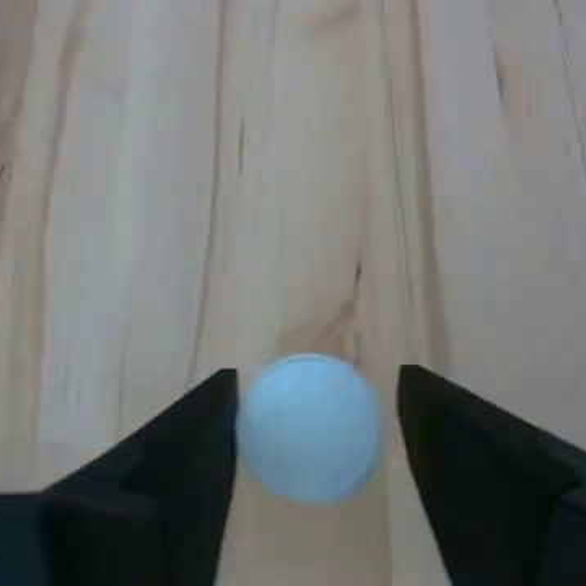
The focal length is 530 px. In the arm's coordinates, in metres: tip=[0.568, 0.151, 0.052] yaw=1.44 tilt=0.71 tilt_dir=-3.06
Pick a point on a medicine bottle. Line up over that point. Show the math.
Medicine bottle: at (308, 427)
Spot straight below the gripper: (315, 390)
Gap right in the image ≈ 0.000 m
Gap up in the image ≈ -0.009 m
Image right, in the arm's axes = (cos(yaw), sin(yaw)) = (cos(1.44), sin(1.44)) = (0.130, 0.991)
Image up, in the arm's axes = (-sin(yaw), cos(yaw)) = (-0.991, 0.130)
Move = gap right × image right + gap up × image up = 0.000 × (0.130, 0.991) + (-0.009) × (-0.991, 0.130) = (0.009, -0.001) m
Target = tip + move = (0.568, 0.151) + (0.009, -0.001) = (0.577, 0.150) m
Length of the move = √(0.009² + (-0.001)²) = 0.009 m
Lined up before the move (within 0.02 m)? 0.009 < 0.02, so yes
